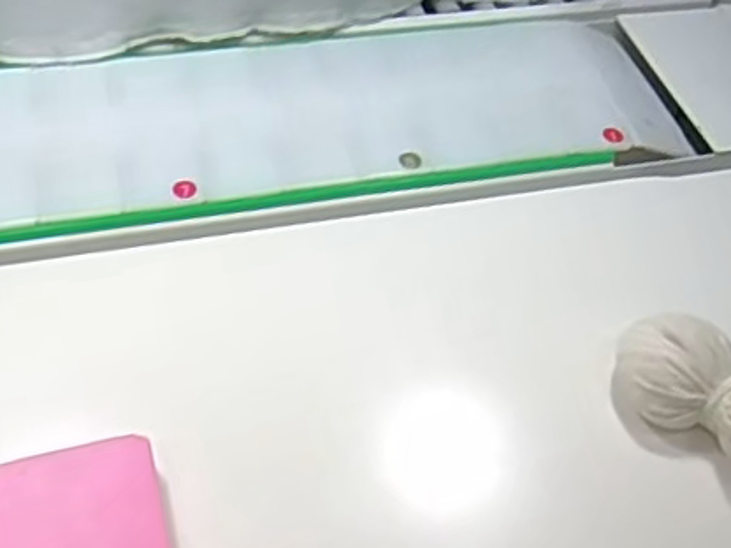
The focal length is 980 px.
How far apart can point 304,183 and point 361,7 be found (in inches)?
5.65

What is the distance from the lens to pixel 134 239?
46.8 cm

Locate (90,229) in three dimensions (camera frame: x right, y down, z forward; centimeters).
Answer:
(-12.8, -2.2, 45.8)

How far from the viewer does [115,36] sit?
20.76 inches

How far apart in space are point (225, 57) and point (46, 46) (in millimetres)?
95

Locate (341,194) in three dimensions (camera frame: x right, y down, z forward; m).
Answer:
(-0.012, -0.041, 0.485)

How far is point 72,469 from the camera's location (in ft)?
1.21

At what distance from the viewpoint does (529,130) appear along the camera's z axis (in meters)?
0.52

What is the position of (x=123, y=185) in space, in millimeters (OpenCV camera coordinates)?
(-115, -43, 468)

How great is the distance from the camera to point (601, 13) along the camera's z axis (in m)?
0.62

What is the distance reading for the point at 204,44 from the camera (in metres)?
0.55

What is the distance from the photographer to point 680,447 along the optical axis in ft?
1.36

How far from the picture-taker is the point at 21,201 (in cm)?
45.6

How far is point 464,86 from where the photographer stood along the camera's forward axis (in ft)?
1.78

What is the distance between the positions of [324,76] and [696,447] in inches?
10.55
